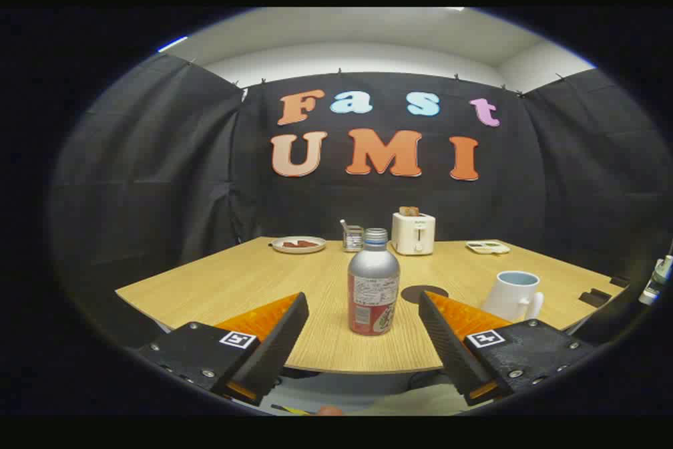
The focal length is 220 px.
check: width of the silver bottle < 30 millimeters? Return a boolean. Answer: False
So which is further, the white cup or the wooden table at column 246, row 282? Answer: The wooden table.
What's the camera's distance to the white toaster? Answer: 649 millimeters.
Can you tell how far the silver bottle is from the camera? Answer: 225 millimeters.
